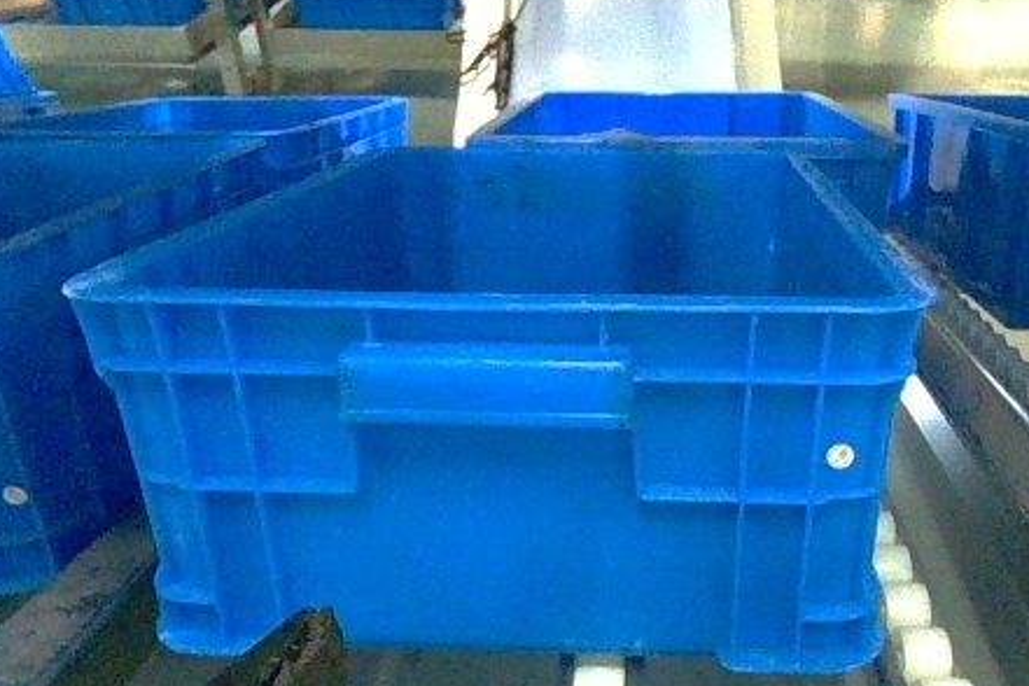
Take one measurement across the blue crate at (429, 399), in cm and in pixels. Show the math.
Actual size ~ 29.2 cm
Opposite edges: (116, 390), (893, 414)
Size in the image = sqrt((893 - 116)**2 + (414 - 390)**2) = 777 px
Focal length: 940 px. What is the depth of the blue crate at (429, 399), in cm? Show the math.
Distance from the camera = focal length * actual size / size in the image = 940 * 29.2 / 777 = 35.3 cm
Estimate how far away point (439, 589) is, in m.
0.383
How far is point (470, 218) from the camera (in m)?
0.735
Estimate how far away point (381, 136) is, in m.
1.012
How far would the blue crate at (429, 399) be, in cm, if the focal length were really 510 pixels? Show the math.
Distance from the camera = focal length * actual size / size in the image = 510 * 29.2 / 777 = 19.2 cm
